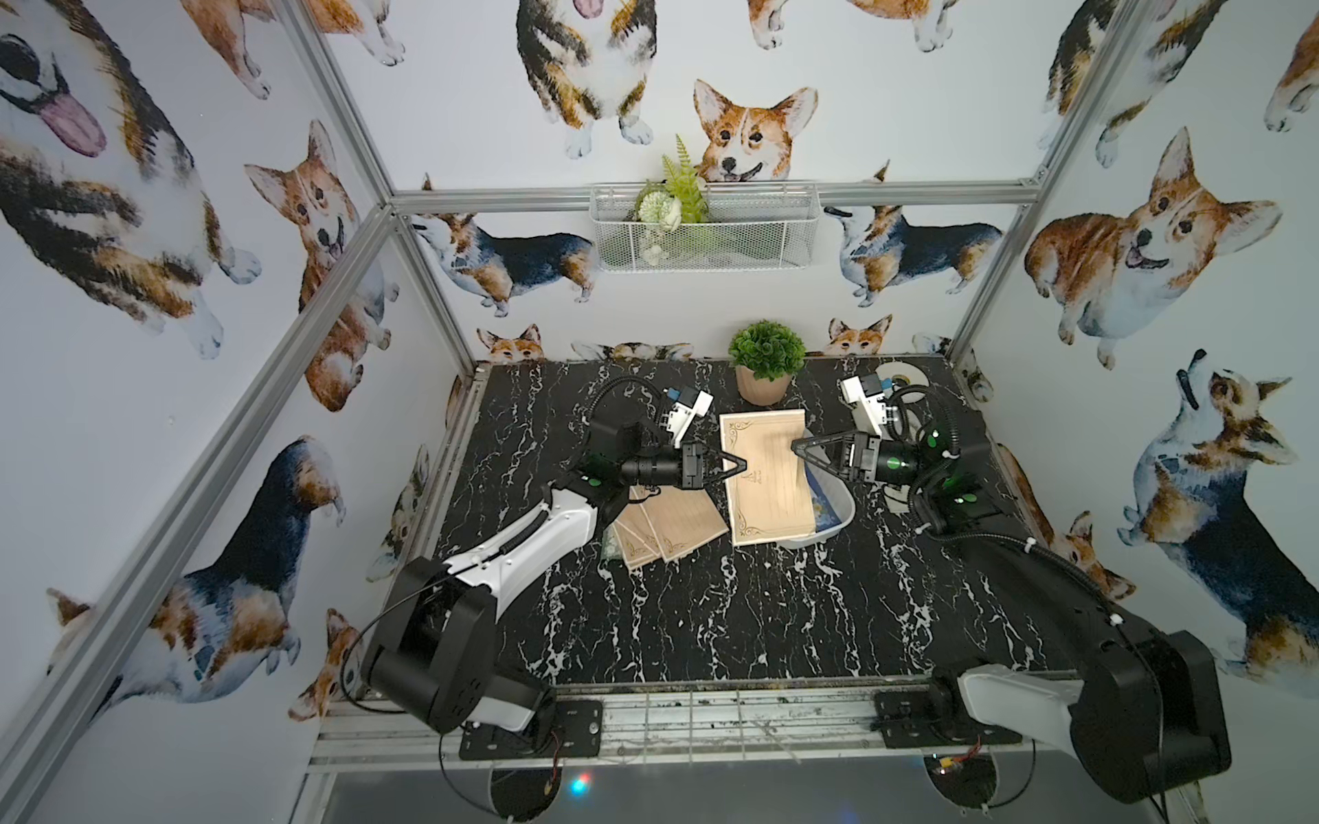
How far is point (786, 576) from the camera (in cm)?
90.2
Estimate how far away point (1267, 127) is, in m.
0.603
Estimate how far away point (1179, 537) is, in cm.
71.6
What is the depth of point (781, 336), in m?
1.037
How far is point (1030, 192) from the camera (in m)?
0.943
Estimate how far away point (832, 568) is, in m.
0.908
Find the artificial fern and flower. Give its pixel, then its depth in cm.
(661, 209), 83.7 cm
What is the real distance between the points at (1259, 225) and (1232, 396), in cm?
20.7
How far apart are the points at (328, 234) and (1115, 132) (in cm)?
124.1
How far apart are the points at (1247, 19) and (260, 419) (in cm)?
133.9
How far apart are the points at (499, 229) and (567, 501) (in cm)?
65.8
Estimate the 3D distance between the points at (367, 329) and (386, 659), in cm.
63.3
